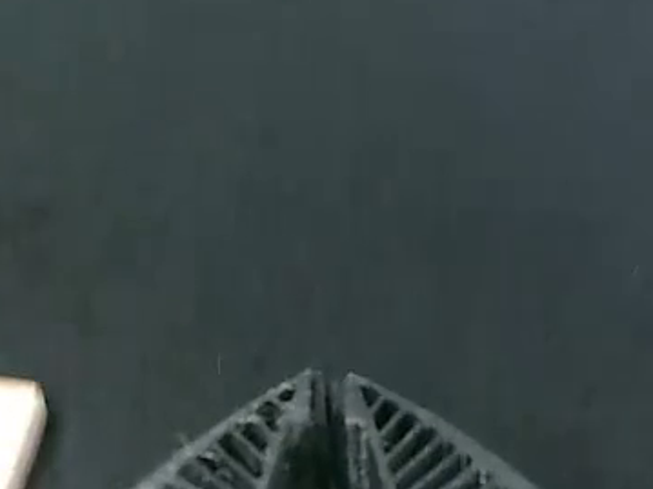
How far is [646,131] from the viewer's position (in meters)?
0.27

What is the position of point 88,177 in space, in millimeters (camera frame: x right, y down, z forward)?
(-69, -20, 249)

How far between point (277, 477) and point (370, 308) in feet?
0.41

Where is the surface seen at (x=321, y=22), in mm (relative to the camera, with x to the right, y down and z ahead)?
(-2, -78, 293)

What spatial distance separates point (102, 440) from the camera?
203 millimetres

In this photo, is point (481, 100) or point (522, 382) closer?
point (522, 382)

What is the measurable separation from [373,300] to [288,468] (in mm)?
120

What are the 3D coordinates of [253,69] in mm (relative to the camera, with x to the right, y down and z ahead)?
(-24, -58, 277)

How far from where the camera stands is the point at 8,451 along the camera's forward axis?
195 mm

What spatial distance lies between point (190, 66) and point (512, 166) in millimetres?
111

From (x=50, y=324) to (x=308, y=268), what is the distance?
0.07 m

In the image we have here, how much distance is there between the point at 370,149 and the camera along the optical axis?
25.8 centimetres

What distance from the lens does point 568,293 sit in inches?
9.03

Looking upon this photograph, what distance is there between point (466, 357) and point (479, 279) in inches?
1.00

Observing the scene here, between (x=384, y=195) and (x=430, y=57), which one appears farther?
(x=430, y=57)

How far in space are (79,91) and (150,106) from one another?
0.076 feet

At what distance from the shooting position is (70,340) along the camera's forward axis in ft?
0.71

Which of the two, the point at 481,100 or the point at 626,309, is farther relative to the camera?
the point at 481,100

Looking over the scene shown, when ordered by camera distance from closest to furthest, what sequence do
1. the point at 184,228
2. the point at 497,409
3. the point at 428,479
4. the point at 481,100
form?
the point at 428,479, the point at 497,409, the point at 184,228, the point at 481,100

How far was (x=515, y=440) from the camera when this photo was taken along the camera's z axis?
0.20 m

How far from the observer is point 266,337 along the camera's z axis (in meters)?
0.22

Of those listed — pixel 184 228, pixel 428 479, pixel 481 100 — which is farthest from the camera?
pixel 481 100

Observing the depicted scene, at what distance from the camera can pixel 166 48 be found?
0.28 m
